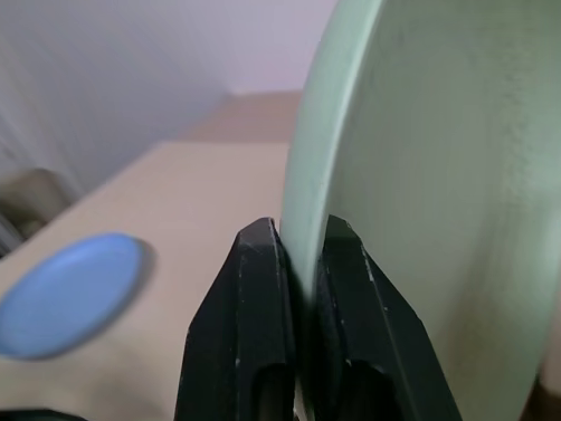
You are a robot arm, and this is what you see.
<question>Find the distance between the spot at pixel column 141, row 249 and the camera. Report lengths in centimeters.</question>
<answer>52.8 centimeters</answer>
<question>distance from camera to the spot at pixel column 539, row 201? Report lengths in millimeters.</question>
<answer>203 millimeters</answer>
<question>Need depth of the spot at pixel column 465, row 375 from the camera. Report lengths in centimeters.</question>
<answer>18.0 centimeters</answer>
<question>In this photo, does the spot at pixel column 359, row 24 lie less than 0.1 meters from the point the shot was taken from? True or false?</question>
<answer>true</answer>
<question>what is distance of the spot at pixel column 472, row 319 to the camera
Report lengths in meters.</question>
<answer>0.189 meters</answer>
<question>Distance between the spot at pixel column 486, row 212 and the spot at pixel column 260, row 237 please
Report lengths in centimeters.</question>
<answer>14.9 centimeters</answer>
